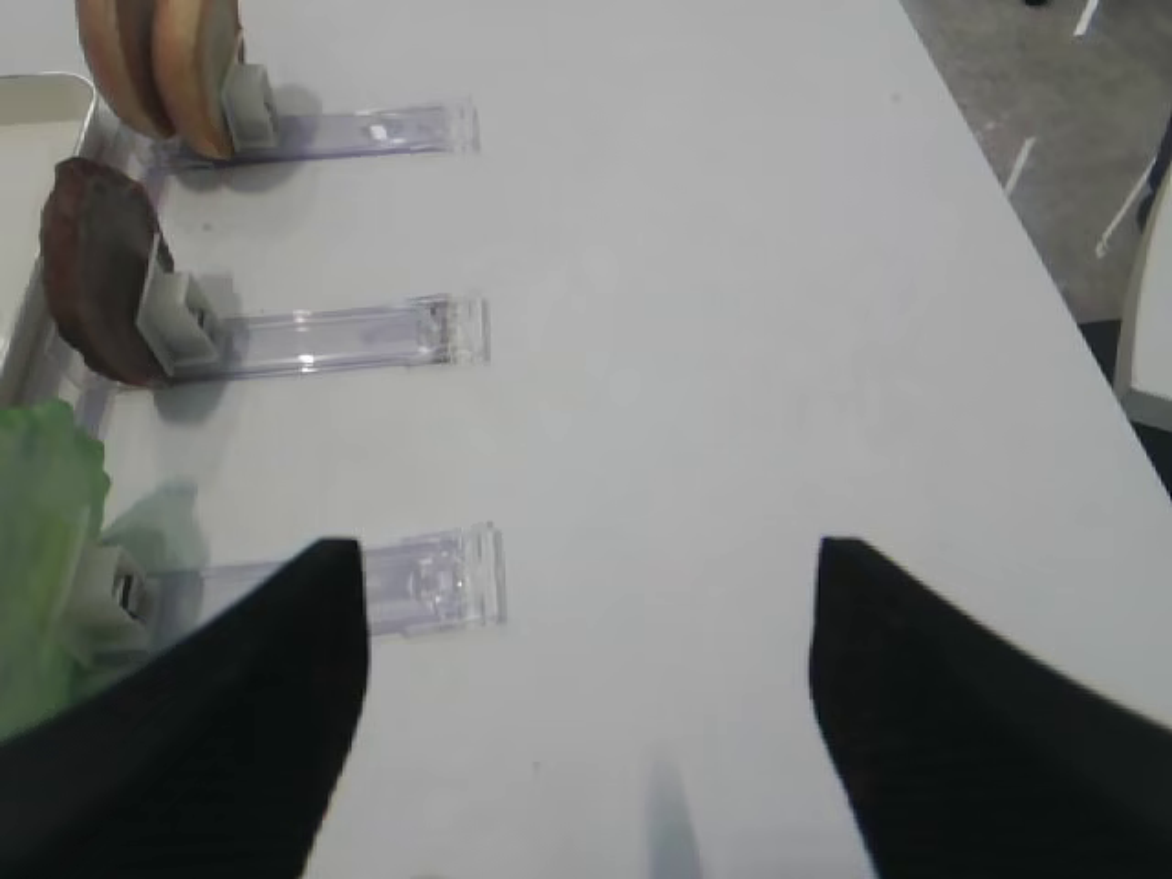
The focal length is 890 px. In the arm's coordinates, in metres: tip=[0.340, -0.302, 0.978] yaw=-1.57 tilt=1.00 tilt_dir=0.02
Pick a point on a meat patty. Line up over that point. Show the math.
Meat patty: pixel (101, 270)
Where the gripper would land: (601, 861)
Error right in the picture ≈ -0.186 m
Error up in the picture ≈ 0.189 m
Picture right, in the arm's axes = (cos(yaw), sin(yaw)) = (cos(-1.57), sin(-1.57)) = (0.001, -1.000)
Picture up, in the arm's axes = (-sin(yaw), cos(yaw)) = (1.000, 0.001)
Move = error right × picture right + error up × picture up = -0.186 × (0.001, -1.000) + 0.189 × (1.000, 0.001) = (0.189, 0.186) m
New position = tip + move = (0.340, -0.302) + (0.189, 0.186) = (0.529, -0.116) m
Length of the move = √(0.189² + 0.186²) = 0.265 m
Lined up before the move (within 0.02 m)? 0.265 ≥ 0.02, so no
